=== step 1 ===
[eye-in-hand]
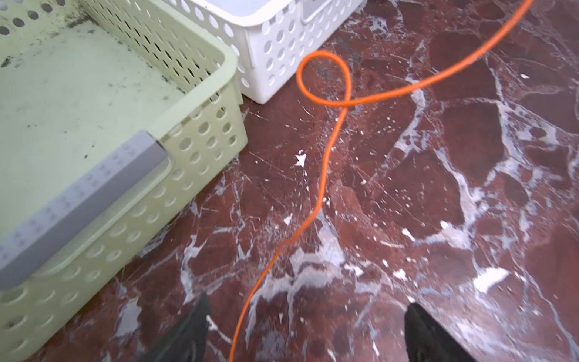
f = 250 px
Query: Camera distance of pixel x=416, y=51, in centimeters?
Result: 25.6 cm
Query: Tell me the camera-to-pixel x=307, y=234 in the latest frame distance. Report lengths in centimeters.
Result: 18.5 cm
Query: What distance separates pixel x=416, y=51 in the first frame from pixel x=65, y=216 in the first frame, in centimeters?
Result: 30.9 cm
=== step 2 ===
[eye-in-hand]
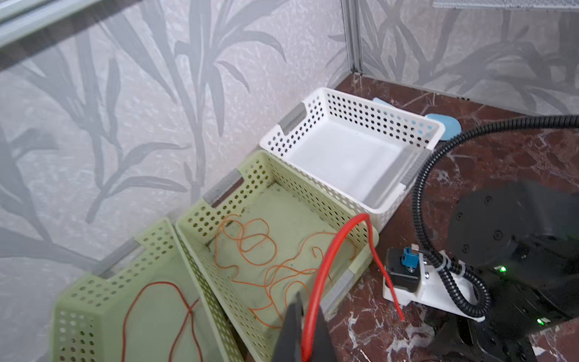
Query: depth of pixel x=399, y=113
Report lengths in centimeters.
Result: 46.0 cm
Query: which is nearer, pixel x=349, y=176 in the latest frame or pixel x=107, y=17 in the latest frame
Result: Pixel x=107, y=17 in the latest frame
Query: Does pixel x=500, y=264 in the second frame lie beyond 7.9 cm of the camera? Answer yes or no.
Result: Yes
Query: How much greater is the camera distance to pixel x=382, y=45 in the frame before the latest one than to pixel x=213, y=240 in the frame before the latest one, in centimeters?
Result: 7.4 cm
